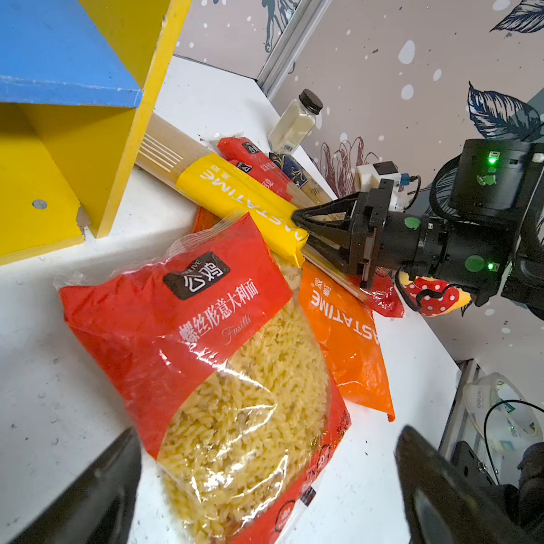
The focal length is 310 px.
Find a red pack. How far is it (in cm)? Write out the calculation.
Pixel: (194, 331)
Edges: (154, 261), (292, 512)
Apparent span = √((292 - 154)² + (512 - 261)²) = 286 px
True span ≈ 19.6 cm
Depth = focal length × true span / apparent span = 310 × 19.6 / 286 = 21.2 cm
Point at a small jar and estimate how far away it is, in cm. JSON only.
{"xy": [297, 121], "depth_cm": 52.0}
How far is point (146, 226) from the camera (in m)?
0.316
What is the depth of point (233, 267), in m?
0.245
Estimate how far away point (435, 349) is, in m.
0.531
